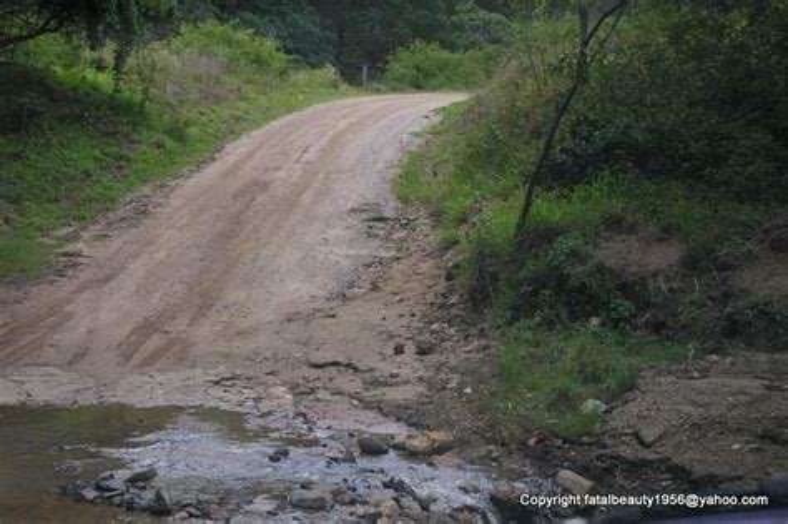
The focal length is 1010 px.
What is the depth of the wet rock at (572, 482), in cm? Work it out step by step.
Endpoints: (555, 474), (590, 491)
Actual span ≈ 27.5 cm
Apparent span = √((590 - 555)² + (491 - 474)²) = 39 px
Distance from the camera = focal length × actual span / apparent span = 1010 × 27.5 / 39 = 712.2 cm
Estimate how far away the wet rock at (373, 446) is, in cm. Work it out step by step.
Endpoints: (357, 446), (388, 446)
Actual span ≈ 23.4 cm
Apparent span = 388 - 357 = 31 px
Distance from the camera = focal length × actual span / apparent span = 1010 × 23.4 / 31 = 762.4 cm
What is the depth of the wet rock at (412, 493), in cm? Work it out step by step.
Endpoints: (383, 481), (430, 508)
Actual span ≈ 36.8 cm
Apparent span = √((430 - 383)² + (508 - 481)²) = 54 px
Distance from the camera = focal length × actual span / apparent span = 1010 × 36.8 / 54 = 688.3 cm
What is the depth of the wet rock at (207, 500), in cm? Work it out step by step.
Endpoints: (195, 496), (223, 498)
Actual span ≈ 18.7 cm
Apparent span = √((223 - 195)² + (498 - 496)²) = 28 px
Distance from the camera = focal length × actual span / apparent span = 1010 × 18.7 / 28 = 674.5 cm
